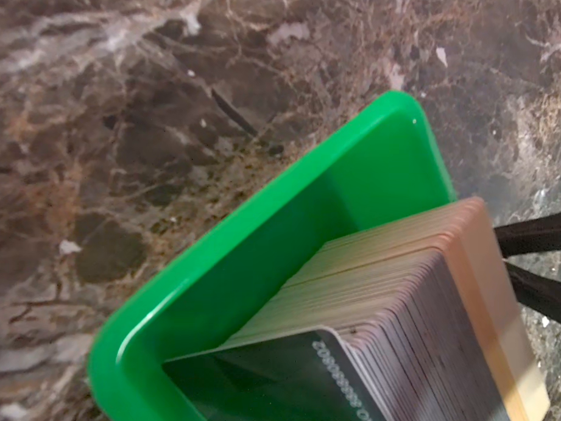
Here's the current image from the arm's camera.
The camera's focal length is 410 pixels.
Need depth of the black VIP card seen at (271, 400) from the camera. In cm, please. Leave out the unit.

9.9

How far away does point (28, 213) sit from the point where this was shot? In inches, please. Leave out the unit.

4.0

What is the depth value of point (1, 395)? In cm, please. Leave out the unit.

9.9

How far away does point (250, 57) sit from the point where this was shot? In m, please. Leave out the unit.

0.129

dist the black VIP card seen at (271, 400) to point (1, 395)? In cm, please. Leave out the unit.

6.0

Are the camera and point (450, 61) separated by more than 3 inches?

Yes

